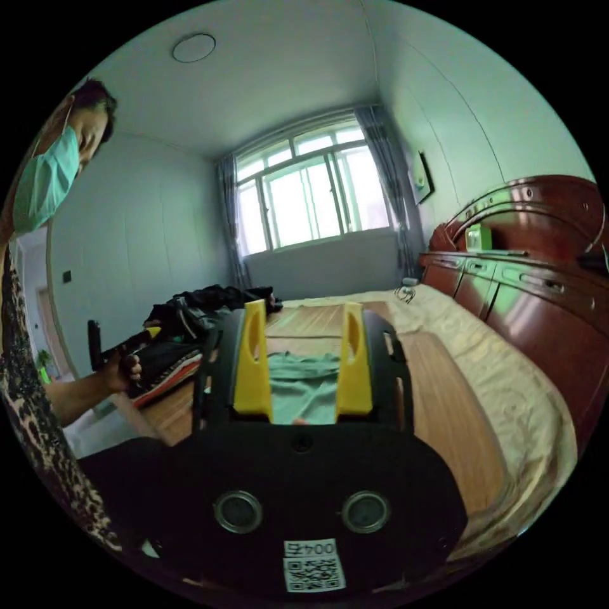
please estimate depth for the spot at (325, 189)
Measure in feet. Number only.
7.2
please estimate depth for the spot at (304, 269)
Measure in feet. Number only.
8.2
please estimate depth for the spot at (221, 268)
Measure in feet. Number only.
9.1
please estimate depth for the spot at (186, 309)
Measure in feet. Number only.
3.6
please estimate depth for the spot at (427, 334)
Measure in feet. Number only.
2.3
